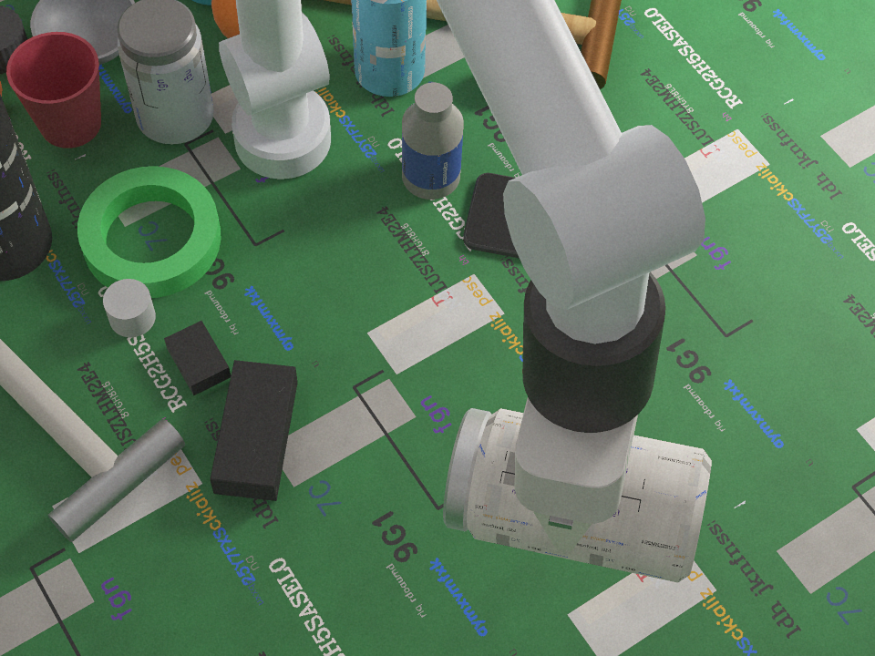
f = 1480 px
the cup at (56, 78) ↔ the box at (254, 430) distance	38 cm
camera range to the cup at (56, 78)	127 cm
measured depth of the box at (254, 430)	112 cm
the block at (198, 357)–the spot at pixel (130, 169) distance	19 cm
